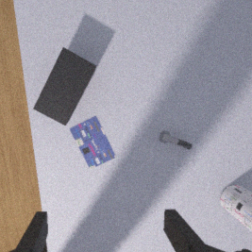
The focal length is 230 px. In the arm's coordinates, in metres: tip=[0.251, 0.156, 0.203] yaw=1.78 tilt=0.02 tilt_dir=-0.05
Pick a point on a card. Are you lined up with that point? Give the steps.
Card: pixel (93, 143)
Where the gripper would land: (95, 137)
Error right in the image ≈ -0.005 m
Error up in the image ≈ -0.010 m
Image right, in the arm's axes = (cos(yaw), sin(yaw)) = (cos(1.78), sin(1.78)) = (-0.208, 0.978)
Image up, in the arm's axes = (-sin(yaw), cos(yaw)) = (-0.978, -0.208)
Move = error right × image right + error up × image up = -0.005 × (-0.208, 0.978) + (-0.010) × (-0.978, -0.208) = (0.011, -0.003) m
Target = tip + move = (0.251, 0.156) + (0.011, -0.003) = (0.262, 0.153) m
Length of the move = √(0.011² + (-0.003)²) = 0.011 m
Lined up (within 0.02 m)? 0.011 < 0.02, so yes
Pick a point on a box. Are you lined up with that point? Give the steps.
Box: pixel (64, 87)
Where the gripper would land: (95, 137)
Error right in the image ≈ -0.047 m
Error up in the image ≈ 0.088 m
Image right, in the arm's axes = (cos(yaw), sin(yaw)) = (cos(1.78), sin(1.78)) = (-0.208, 0.978)
Image up, in the arm's axes = (-sin(yaw), cos(yaw)) = (-0.978, -0.208)
Move = error right × image right + error up × image up = -0.047 × (-0.208, 0.978) + 0.088 × (-0.978, -0.208) = (-0.076, -0.064) m
Target = tip + move = (0.251, 0.156) + (-0.076, -0.064) = (0.175, 0.092) m
Length of the move = √((-0.076)² + (-0.064)²) = 0.099 m
Lined up (within 0.02 m)? 0.099 ≥ 0.02, so no
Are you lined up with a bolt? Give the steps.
Bolt: pixel (173, 140)
Where the gripper would land: (95, 137)
Error right in the image ≈ 0.138 m
Error up in the image ≈ -0.003 m
Image right, in the arm's axes = (cos(yaw), sin(yaw)) = (cos(1.78), sin(1.78)) = (-0.208, 0.978)
Image up, in the arm's axes = (-sin(yaw), cos(yaw)) = (-0.978, -0.208)
Move = error right × image right + error up × image up = 0.138 × (-0.208, 0.978) + (-0.003) × (-0.978, -0.208) = (-0.026, 0.136) m
Target = tip + move = (0.251, 0.156) + (-0.026, 0.136) = (0.225, 0.292) m
Length of the move = √((-0.026)² + 0.136²) = 0.138 m
Lined up (within 0.02 m)? 0.138 ≥ 0.02, so no
